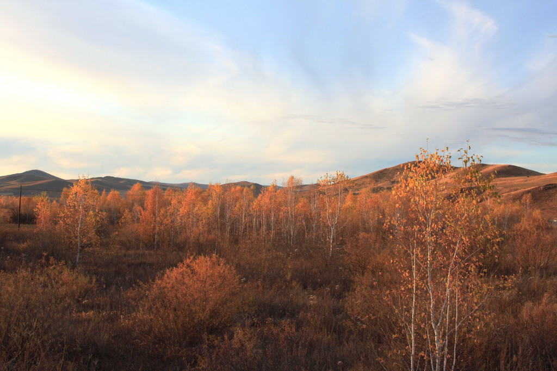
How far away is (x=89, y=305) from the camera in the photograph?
11.9 m

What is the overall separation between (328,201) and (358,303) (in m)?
22.4

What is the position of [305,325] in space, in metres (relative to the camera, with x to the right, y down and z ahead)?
(0.87, 4.52, 9.41)

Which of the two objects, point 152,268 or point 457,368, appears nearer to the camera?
point 457,368

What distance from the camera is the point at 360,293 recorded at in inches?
453

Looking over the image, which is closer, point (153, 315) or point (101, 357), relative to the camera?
point (101, 357)

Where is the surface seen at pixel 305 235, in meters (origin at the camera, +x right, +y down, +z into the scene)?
(3.14, 5.76, 33.34)

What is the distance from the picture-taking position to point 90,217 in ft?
69.2

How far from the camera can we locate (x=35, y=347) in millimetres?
6246

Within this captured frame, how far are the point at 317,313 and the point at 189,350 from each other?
4.79 meters

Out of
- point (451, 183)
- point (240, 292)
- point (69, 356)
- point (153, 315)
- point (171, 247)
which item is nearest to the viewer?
point (451, 183)

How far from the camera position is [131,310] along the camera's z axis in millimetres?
10484

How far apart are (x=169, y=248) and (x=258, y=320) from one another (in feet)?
61.9

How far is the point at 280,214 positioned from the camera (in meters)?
38.5

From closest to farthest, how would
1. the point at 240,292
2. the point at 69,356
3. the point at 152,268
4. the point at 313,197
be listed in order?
the point at 69,356, the point at 240,292, the point at 152,268, the point at 313,197

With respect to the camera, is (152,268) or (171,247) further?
(171,247)

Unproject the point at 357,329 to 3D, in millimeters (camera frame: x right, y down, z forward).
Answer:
(2426, 4458, 8992)

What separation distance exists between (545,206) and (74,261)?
72883mm

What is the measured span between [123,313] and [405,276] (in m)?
9.66

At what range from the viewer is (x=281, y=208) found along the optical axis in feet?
122

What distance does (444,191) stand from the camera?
549cm

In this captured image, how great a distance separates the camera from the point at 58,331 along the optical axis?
7.06m

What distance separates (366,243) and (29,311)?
15715 millimetres
